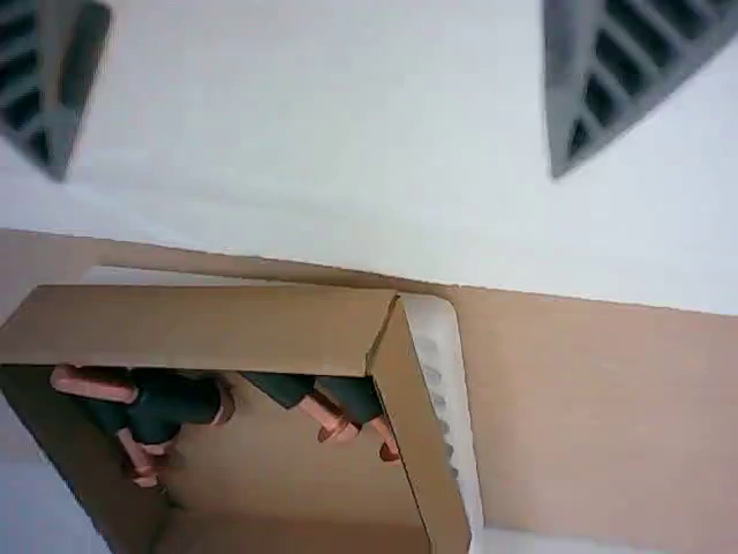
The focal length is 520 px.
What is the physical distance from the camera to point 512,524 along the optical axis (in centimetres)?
31.6

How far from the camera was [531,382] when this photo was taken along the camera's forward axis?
0.27 metres

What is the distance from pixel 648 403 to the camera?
0.26 m

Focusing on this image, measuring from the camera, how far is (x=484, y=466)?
0.30 m

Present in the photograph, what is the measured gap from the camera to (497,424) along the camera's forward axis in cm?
28.3

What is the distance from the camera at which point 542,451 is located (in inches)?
11.35

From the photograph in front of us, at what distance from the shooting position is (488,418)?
11.09 inches
